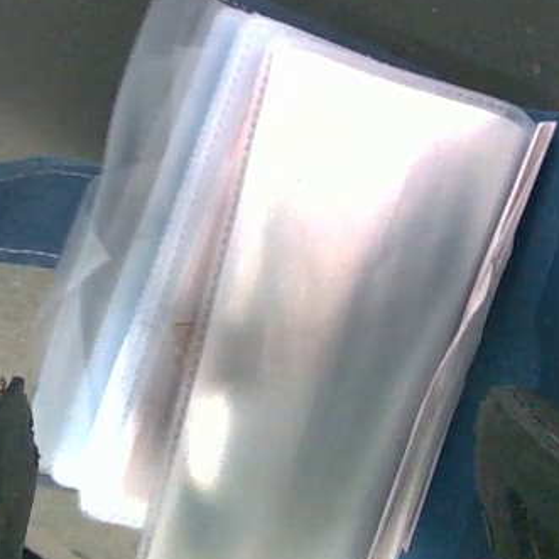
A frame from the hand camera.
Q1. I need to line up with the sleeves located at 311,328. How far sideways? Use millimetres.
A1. right by 11 mm

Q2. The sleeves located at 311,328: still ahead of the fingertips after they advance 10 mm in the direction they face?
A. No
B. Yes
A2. B. Yes

